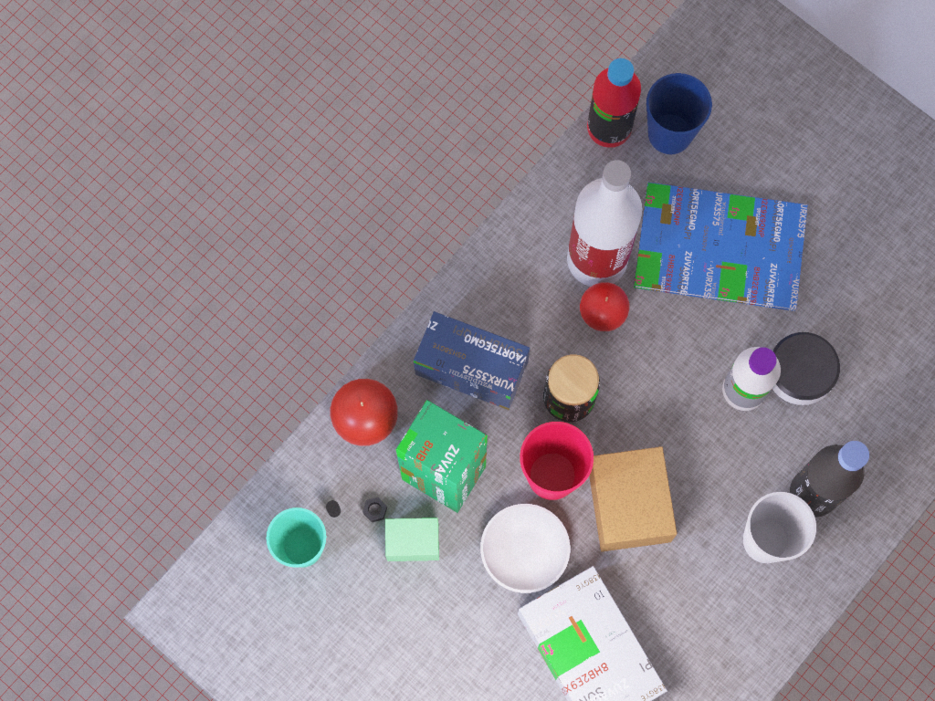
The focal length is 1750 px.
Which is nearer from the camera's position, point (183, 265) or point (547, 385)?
point (547, 385)

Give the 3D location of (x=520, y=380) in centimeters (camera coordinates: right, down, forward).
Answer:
(6.4, 3.6, 212.2)

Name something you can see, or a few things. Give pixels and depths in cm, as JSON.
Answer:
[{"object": "bowl", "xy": [525, 548], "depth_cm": 208.7}]

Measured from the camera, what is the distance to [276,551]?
6.670 ft

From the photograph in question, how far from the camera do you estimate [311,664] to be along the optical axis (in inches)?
80.95

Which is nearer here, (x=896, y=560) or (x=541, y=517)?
(x=541, y=517)

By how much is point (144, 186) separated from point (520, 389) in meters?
1.150

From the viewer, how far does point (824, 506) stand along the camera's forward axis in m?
2.026

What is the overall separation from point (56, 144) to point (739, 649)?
1612mm

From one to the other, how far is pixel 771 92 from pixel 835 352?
35.8 cm

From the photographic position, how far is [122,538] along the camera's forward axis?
288.9cm

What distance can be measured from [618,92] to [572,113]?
1.006 m

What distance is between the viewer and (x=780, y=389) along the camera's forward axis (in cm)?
210.9

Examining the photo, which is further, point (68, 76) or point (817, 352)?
point (68, 76)

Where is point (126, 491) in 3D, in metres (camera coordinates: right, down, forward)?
(-0.566, 0.234, 2.910)

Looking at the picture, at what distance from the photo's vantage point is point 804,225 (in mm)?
2183

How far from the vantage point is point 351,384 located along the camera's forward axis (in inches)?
81.79

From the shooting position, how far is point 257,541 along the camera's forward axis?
2093 mm
